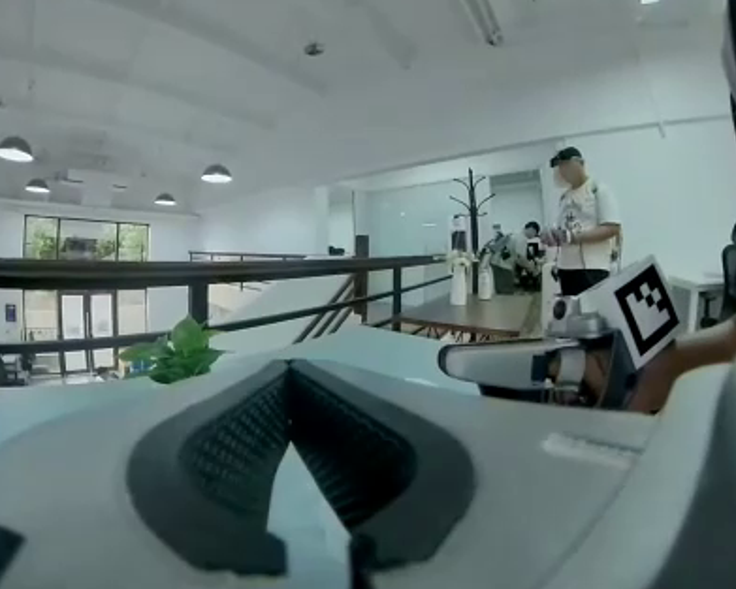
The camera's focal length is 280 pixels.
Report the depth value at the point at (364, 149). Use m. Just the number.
3.79
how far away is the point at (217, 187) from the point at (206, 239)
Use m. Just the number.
1.31
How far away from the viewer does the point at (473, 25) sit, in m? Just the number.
2.23
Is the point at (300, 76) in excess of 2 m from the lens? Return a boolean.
True
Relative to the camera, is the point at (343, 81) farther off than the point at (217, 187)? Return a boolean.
False
